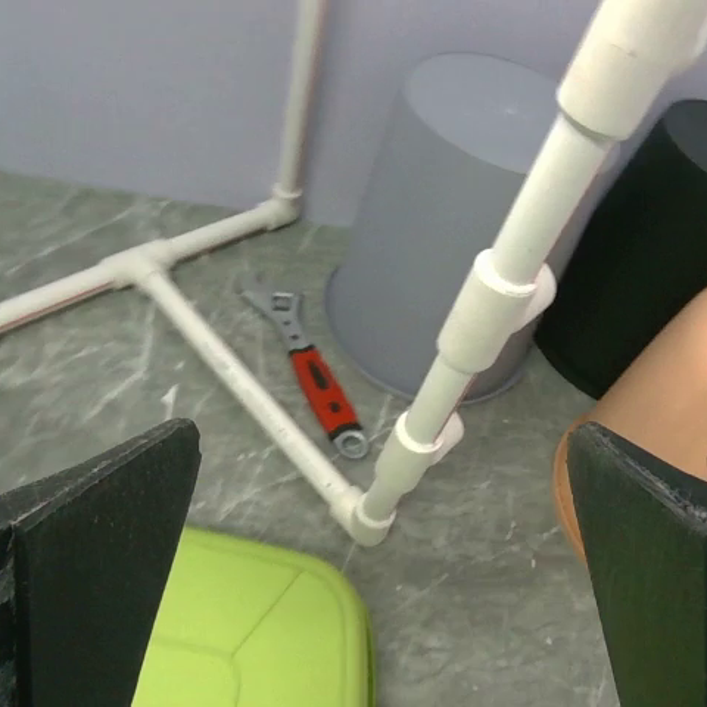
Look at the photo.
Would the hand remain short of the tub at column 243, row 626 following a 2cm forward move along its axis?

Yes.

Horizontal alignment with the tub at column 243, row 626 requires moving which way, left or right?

Left.

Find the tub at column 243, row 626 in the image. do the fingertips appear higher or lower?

Higher.

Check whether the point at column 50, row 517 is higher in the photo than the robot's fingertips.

No.

